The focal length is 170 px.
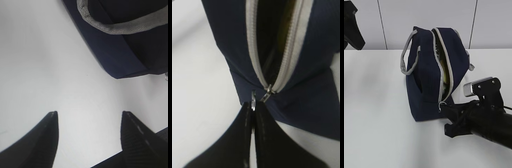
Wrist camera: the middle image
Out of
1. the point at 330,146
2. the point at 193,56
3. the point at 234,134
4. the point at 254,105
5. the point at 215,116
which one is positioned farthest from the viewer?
the point at 193,56

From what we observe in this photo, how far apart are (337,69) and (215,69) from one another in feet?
0.710

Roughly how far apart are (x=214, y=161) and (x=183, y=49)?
1.348 feet

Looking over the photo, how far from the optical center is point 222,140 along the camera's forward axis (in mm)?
75

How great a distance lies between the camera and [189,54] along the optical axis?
0.396 metres

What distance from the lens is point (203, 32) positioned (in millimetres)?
438

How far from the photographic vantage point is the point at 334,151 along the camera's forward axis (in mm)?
197

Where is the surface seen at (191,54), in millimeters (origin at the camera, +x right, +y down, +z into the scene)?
(-148, -68, 394)

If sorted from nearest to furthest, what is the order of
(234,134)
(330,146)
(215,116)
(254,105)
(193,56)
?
(234,134), (254,105), (330,146), (215,116), (193,56)

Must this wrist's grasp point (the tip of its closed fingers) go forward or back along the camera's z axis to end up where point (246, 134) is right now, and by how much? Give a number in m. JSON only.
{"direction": "back", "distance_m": 0.043}

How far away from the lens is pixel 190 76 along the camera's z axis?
1.141 ft

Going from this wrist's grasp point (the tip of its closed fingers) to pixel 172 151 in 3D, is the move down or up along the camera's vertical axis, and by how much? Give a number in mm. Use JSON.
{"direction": "down", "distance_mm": 82}

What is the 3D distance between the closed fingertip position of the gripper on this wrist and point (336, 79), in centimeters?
17.6

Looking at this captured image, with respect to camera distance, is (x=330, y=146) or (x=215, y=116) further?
(x=215, y=116)

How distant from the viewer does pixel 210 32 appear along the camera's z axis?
0.427m

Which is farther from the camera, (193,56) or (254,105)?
(193,56)

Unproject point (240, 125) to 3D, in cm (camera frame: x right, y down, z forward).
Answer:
(-0.8, 2.1, 8.7)

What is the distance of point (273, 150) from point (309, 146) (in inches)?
6.32

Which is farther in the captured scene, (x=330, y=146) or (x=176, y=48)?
(x=176, y=48)

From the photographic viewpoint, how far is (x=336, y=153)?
0.642 ft

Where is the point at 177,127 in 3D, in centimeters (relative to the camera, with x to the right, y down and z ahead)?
(-13.0, 7.2, 28.9)

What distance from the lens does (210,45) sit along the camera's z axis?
39.2cm

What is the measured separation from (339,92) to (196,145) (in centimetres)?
21.8

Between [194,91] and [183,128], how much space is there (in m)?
0.069

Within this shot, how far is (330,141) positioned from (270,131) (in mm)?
153

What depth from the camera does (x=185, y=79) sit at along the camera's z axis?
13.71 inches

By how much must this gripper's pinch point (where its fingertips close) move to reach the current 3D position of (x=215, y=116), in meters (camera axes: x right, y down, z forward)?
(-0.063, 0.031, 0.154)
